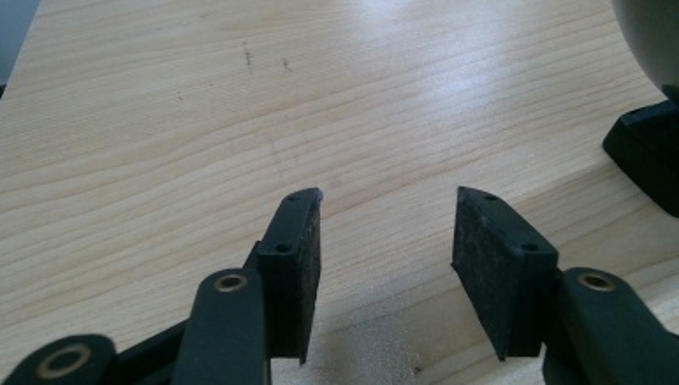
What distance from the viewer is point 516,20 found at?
0.237 metres

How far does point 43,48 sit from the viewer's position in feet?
0.904

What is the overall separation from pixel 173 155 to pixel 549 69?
20.1cm

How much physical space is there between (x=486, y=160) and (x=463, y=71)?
0.069m

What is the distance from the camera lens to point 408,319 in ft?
0.413

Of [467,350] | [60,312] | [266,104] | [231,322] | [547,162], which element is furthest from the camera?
[266,104]

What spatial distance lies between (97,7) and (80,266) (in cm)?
25.5

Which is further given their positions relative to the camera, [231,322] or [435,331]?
[435,331]

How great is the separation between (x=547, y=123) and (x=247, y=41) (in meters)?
0.189

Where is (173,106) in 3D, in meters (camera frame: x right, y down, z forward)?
(-0.093, -0.048, 0.215)

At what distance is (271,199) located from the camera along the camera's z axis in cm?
16.5

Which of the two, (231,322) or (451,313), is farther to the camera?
(451,313)

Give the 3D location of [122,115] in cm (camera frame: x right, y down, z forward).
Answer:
(-12.1, -4.3, 21.6)

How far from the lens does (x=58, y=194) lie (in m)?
0.181

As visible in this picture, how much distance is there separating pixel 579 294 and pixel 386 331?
0.072m

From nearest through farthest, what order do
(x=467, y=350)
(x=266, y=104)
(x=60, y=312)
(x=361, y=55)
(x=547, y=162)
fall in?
(x=467, y=350) → (x=60, y=312) → (x=547, y=162) → (x=266, y=104) → (x=361, y=55)

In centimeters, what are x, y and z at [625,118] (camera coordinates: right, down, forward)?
(11.7, -3.0, 15.2)

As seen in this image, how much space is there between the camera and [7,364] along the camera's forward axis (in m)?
0.129

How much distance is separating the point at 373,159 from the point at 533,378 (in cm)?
10.4

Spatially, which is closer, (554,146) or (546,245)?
(546,245)

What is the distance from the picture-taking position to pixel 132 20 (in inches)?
11.48

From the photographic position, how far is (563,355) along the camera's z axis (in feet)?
0.216

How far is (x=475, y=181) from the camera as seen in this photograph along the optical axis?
15.9 cm
